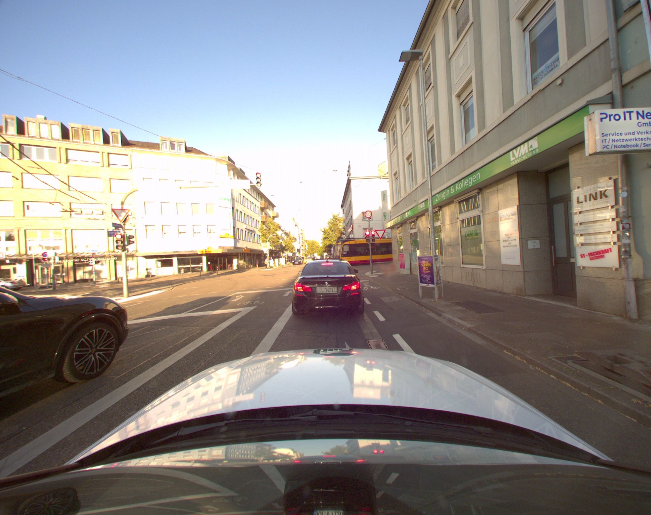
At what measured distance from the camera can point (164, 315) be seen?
709 centimetres

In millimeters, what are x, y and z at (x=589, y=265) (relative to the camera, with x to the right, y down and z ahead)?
(5057, 189, 4752)

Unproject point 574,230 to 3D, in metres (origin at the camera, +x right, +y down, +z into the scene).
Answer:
(4.98, -0.51, 4.97)

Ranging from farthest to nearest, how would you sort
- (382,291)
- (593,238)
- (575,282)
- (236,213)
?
1. (236,213)
2. (382,291)
3. (575,282)
4. (593,238)

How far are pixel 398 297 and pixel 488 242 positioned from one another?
3272 millimetres

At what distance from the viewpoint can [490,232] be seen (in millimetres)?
7596

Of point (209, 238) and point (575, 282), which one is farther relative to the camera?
point (209, 238)

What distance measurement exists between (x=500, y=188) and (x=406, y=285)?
477cm

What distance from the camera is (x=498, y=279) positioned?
24.1 feet

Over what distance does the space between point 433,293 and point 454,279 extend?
3.52 metres

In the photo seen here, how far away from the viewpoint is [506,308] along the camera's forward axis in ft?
17.6

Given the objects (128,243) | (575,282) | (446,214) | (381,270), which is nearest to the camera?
(575,282)

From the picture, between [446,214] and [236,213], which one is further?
[236,213]

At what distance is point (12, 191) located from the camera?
26.7 meters

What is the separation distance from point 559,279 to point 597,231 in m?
2.11

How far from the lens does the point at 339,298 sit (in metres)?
5.59

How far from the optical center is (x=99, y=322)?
337cm

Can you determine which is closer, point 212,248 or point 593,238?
point 593,238

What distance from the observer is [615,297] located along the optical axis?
14.2ft

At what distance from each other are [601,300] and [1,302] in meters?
8.75

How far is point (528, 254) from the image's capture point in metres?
6.39

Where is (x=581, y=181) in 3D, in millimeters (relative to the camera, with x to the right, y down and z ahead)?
(4952, -1439, 4804)

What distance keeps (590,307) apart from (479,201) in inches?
166
